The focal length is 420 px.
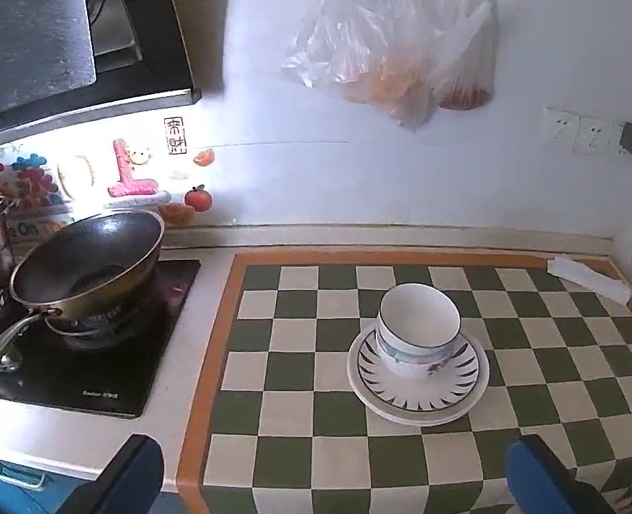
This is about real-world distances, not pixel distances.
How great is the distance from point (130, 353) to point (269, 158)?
1.553 ft

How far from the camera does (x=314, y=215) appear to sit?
3.076 ft

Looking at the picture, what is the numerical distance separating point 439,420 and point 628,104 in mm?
808

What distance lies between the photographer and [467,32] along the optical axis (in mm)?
602

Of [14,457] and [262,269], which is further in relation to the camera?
[262,269]

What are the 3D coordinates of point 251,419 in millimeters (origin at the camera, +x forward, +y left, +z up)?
(581, 97, -235)

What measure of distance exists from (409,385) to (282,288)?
34.2 cm

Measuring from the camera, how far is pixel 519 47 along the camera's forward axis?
2.278ft

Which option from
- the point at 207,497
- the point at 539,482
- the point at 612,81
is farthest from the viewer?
the point at 612,81

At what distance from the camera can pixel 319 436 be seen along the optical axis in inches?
21.89

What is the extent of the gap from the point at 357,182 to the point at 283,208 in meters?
0.173

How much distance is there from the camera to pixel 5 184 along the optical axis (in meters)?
0.892

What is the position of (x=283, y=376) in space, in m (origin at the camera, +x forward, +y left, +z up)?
(0.650, 0.053, -0.187)

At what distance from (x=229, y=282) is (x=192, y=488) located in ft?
1.451

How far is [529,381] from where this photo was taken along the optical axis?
0.617 meters

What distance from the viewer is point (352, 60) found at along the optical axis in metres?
0.614

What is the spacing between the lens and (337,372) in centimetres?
65.3

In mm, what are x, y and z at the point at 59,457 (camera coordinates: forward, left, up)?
(513, 404, -294)

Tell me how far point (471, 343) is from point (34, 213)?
107.8cm

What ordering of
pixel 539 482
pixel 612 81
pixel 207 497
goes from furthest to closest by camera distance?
1. pixel 612 81
2. pixel 207 497
3. pixel 539 482

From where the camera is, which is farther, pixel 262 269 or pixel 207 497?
pixel 262 269

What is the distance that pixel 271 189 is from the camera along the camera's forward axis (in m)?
0.906

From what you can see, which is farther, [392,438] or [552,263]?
[552,263]
